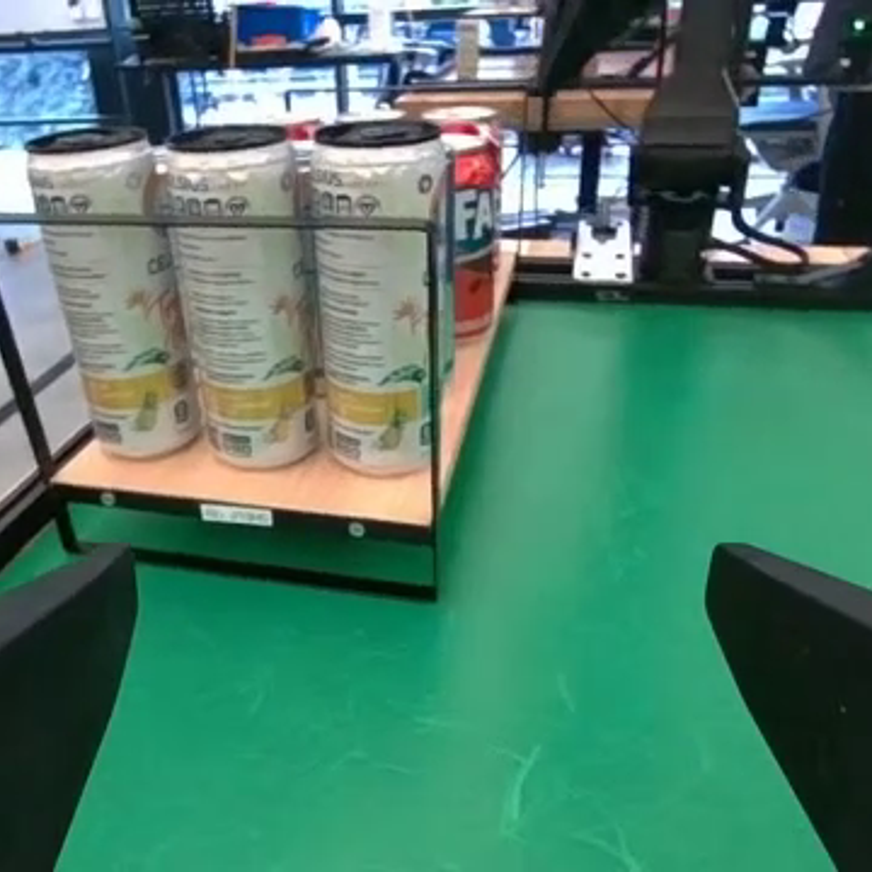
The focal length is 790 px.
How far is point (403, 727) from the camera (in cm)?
31.4
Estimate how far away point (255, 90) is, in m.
3.520
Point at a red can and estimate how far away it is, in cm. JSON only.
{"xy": [475, 158], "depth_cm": 47.1}
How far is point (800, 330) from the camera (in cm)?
62.1
